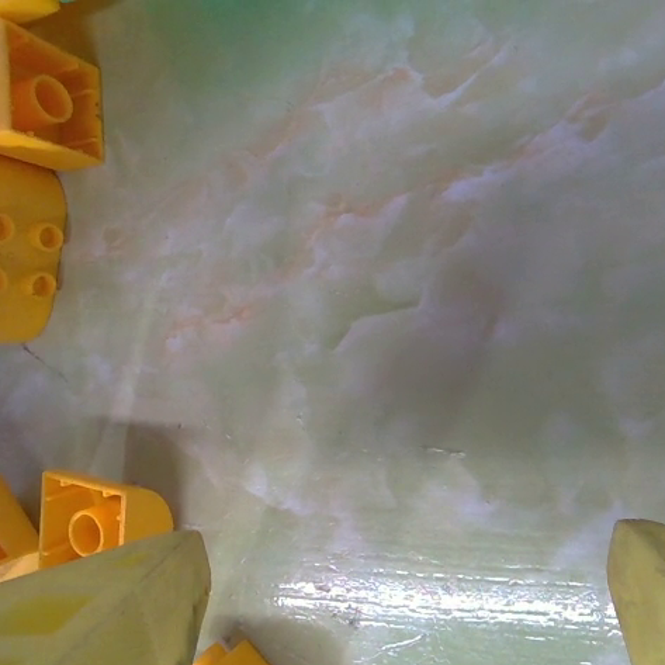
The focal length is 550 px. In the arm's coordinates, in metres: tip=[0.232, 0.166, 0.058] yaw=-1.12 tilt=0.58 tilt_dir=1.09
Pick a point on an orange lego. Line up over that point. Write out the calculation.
Orange lego: at (30, 94)
Spot straight below the gripper: (475, 487)
Gap right in the image ≈ -0.120 m
Gap up in the image ≈ 0.112 m
Image right, in the arm's axes = (cos(yaw), sin(yaw)) = (cos(-1.12), sin(-1.12)) = (0.436, -0.900)
Image up, in the arm's axes = (-sin(yaw), cos(yaw)) = (0.900, 0.436)
Move = gap right * image right + gap up * image up = -0.120 * (0.436, -0.900) + 0.112 * (0.900, 0.436) = (0.048, 0.157) m
Target = tip + move = (0.232, 0.166) + (0.048, 0.157) = (0.280, 0.323) m
Distance to move = sqrt(0.048^2 + 0.157^2) = 0.164 m
Lined up to begin with (within 0.02 m)? 0.164 >= 0.02, so no
